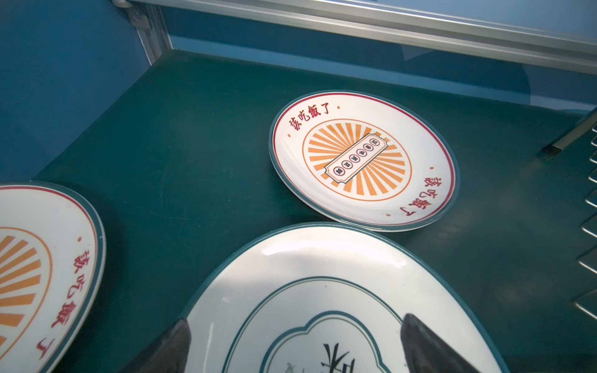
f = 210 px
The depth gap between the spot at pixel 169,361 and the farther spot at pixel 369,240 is 9 centimeters.
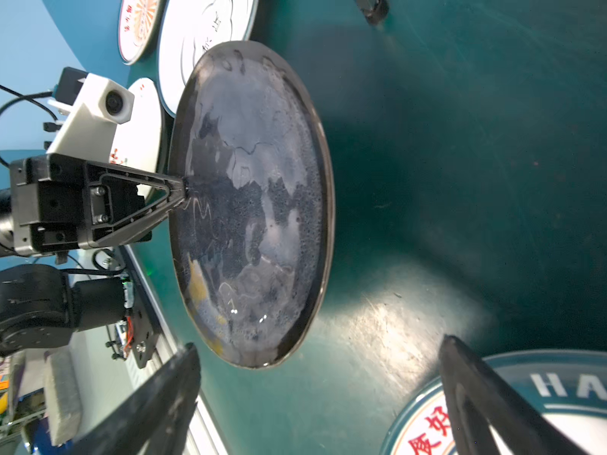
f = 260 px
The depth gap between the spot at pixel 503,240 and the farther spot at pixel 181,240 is 9 centimeters.
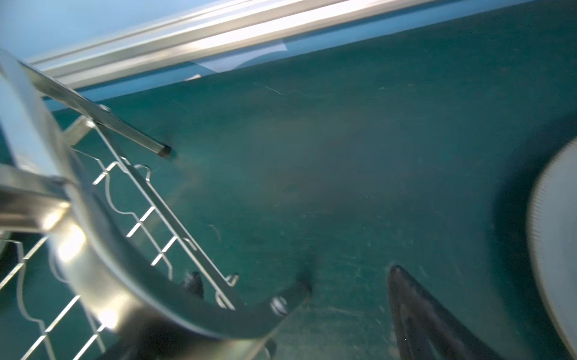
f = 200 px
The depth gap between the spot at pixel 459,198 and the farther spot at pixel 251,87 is 9 centimeters.
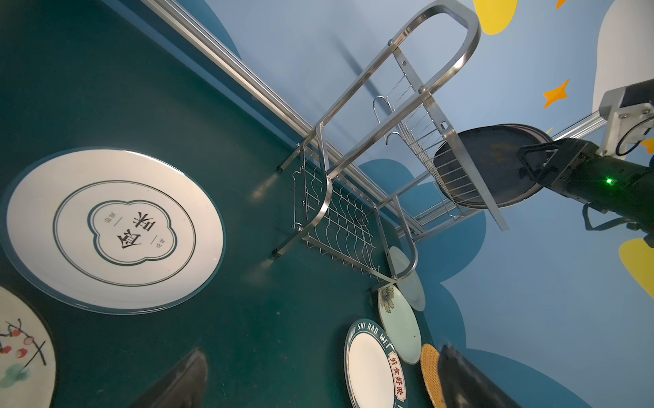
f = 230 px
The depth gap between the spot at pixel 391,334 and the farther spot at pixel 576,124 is 15 centimeters.
